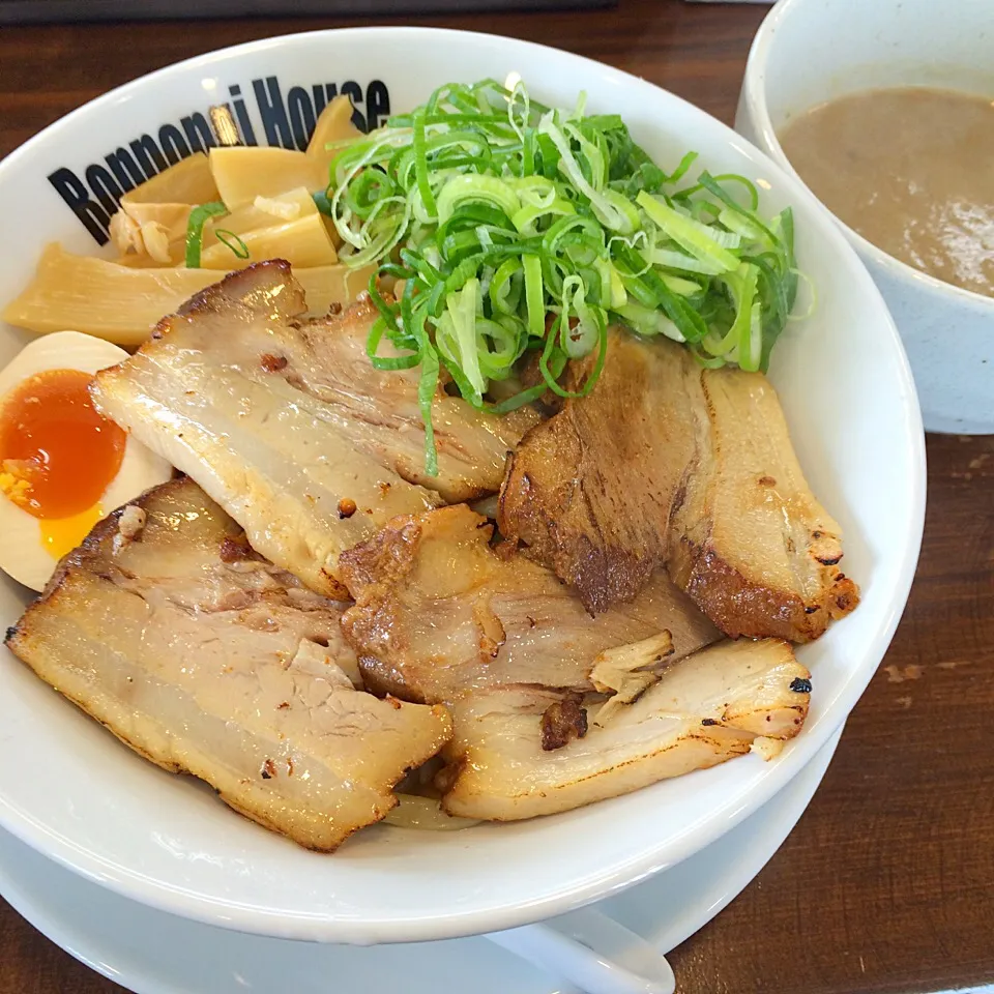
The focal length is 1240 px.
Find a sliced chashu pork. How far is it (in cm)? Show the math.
Location: (295, 422)
Edge pixels: (137, 354), (491, 491)
Apparent size = sqrt((491 - 137)^2 + (491 - 354)^2) = 380 px
Physical size: about 8.2 cm
Depth = focal length * physical size / apparent size = 1240 * 8.2 / 380 = 26.8 cm
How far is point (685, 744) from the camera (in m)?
0.233
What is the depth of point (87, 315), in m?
0.285
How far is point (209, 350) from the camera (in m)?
0.272
